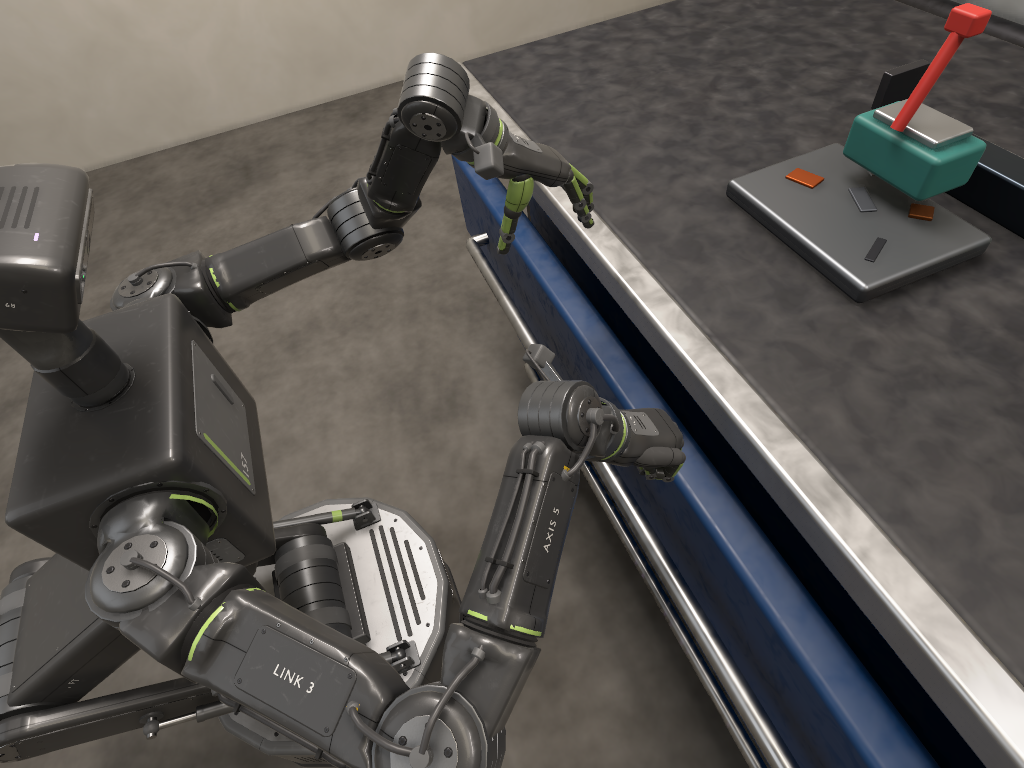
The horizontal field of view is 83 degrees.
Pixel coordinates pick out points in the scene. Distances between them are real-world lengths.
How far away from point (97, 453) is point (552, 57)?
1165 mm

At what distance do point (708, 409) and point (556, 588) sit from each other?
0.873 metres

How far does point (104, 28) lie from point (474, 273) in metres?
2.201

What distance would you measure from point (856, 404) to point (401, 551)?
93.8 cm

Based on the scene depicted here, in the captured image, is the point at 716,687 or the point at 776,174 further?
the point at 716,687

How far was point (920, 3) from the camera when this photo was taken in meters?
2.446

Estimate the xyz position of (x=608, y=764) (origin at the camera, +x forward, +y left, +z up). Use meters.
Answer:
(1.178, -0.196, -0.773)

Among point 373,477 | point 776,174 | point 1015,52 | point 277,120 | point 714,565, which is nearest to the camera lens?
point 714,565

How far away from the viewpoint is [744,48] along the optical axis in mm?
1197

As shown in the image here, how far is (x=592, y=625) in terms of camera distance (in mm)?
1350

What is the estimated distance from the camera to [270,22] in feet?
9.565

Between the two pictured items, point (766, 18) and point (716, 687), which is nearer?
point (716, 687)

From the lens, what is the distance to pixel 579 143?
1037 mm

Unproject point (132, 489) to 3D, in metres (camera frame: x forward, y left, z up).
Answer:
(0.569, 0.373, -0.104)

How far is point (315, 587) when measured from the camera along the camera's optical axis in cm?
110.8

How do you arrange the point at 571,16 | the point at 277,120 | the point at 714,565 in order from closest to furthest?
the point at 714,565 < the point at 277,120 < the point at 571,16

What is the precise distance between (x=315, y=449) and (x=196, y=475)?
1197 millimetres

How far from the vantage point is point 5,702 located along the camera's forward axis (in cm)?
83.3

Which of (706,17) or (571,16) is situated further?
(571,16)

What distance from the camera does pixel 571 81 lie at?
3.912 ft

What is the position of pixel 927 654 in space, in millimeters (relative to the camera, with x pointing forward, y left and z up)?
(480, -344, -224)

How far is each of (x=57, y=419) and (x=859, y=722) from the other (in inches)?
34.52

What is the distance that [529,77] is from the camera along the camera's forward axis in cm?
122.6
